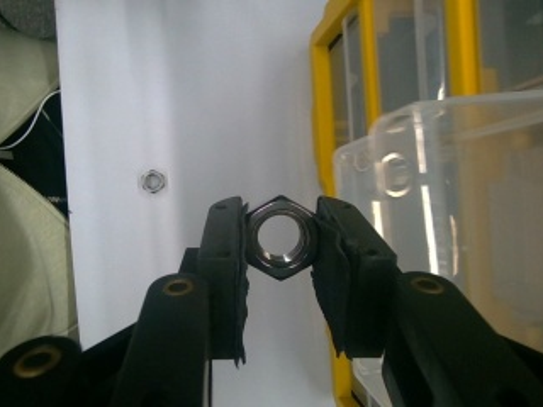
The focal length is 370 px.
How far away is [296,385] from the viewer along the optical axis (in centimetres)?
39.9

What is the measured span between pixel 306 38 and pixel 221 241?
372 mm

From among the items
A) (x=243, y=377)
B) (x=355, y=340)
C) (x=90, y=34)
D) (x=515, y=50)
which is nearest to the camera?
(x=355, y=340)

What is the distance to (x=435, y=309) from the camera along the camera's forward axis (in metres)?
0.07

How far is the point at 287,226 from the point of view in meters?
0.39

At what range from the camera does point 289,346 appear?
1.304ft

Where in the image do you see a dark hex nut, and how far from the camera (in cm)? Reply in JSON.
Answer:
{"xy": [279, 236], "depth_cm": 39.2}

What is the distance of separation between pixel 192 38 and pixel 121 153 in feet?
0.46

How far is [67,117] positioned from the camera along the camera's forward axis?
0.34m

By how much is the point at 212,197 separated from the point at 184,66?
137 millimetres

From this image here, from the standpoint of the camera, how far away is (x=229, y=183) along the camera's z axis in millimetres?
383

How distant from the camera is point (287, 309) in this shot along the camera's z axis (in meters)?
0.40

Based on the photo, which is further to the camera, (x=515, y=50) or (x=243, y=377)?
(x=243, y=377)

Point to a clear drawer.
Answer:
(474,211)

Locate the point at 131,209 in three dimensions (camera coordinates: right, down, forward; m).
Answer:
(-0.140, 0.006, 0.360)

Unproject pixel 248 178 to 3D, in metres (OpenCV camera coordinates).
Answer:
(-0.025, -0.026, 0.387)

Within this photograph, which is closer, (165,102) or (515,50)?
(515,50)

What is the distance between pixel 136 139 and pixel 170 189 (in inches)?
2.34

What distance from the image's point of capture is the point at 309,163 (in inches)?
15.82
